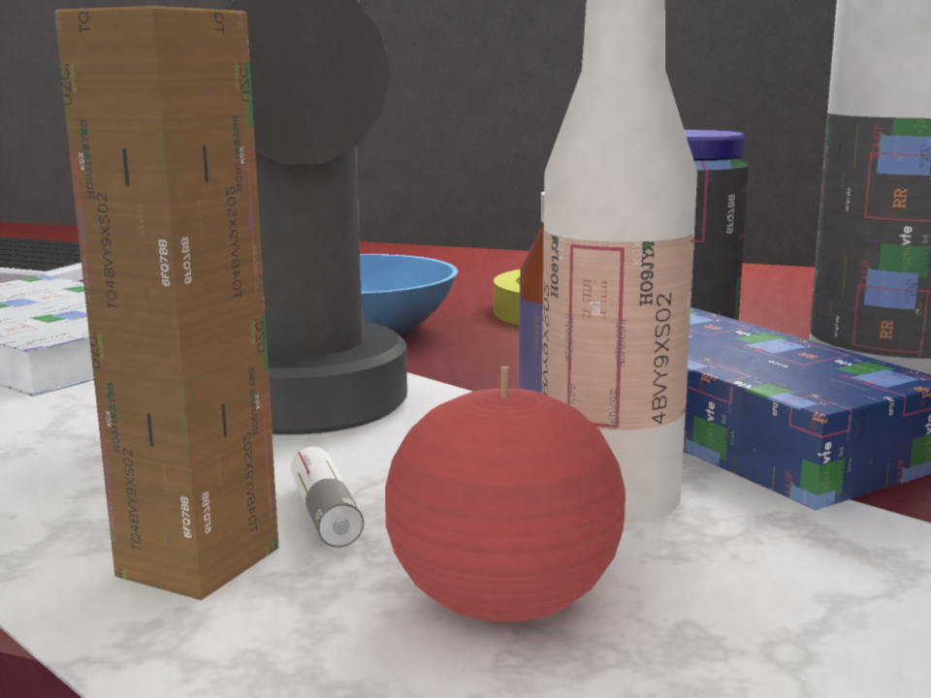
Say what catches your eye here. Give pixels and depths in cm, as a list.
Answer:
- battery (327, 497): 40.9 cm

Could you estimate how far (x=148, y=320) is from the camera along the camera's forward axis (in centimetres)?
34.6

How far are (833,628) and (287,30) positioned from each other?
1.121 feet

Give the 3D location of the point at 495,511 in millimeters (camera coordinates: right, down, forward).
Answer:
(9, 49, 315)

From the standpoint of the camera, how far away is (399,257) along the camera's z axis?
0.777 m

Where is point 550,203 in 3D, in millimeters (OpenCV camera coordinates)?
(33, -57, 412)

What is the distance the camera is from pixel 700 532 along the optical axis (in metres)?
0.417

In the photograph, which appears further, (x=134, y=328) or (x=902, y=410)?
(x=902, y=410)

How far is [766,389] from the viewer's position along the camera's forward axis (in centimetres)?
46.0

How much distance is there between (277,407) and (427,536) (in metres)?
0.215

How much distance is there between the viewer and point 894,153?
495mm

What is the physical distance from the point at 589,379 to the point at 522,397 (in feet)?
0.247

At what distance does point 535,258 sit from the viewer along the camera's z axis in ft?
1.613

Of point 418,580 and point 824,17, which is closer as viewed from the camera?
point 418,580

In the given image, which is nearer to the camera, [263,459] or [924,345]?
[263,459]

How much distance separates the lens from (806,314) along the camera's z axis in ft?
2.533

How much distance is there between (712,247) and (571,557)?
394mm

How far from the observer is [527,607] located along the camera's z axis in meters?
0.328
